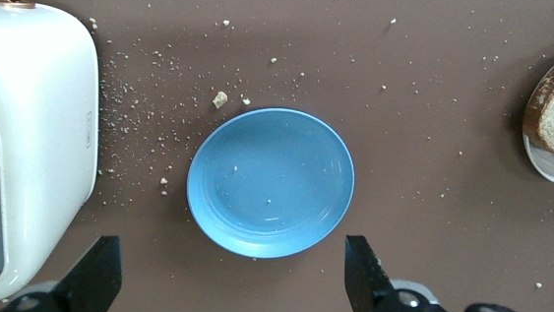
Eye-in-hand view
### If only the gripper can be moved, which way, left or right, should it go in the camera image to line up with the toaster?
Left

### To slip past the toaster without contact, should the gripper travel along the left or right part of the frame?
Right

